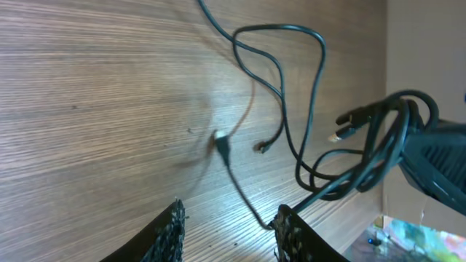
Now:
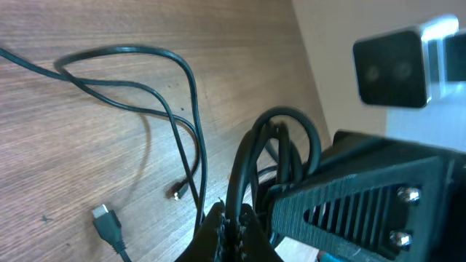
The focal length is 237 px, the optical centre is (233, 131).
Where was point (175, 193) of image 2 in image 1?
[261, 148]
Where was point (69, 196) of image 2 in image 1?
[203, 122]
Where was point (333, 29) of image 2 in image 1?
[422, 54]
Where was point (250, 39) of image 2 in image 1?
[342, 46]
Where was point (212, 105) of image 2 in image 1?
[300, 92]
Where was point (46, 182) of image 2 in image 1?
[195, 107]
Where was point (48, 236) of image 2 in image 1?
[188, 143]
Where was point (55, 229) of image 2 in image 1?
[192, 140]
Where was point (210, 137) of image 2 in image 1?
[292, 116]
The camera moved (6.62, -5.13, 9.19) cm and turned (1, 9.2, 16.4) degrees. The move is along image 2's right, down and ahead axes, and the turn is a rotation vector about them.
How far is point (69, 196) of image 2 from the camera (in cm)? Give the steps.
Same point in image 1: (203, 122)
Lens distortion: small
With the camera's turn undone = (203, 122) rotated by (-1, -9.2, -16.4) degrees = (163, 141)
Shift in x = 163 - 69 = 94 px
Pixels from centre = 163 - 233 = -70 px
Depth = (focal length * move right - pixels from centre * move ahead) / shift = (237 * 6.62 - (-70) * 9.19) / 94 = (1568.94 - (-643.3)) / 94 = 2212.24 / 94 = 23.5 cm
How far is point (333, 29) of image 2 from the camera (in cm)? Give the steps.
Same point in image 1: (422, 54)
Lens distortion: small
With the camera's turn undone = (422, 54) rotated by (-1, -9.2, -16.4) degrees = (341, 26)
Shift in x = 341 - 333 = 8 px, too small to triangulate
Depth by eye: about 65.5 cm
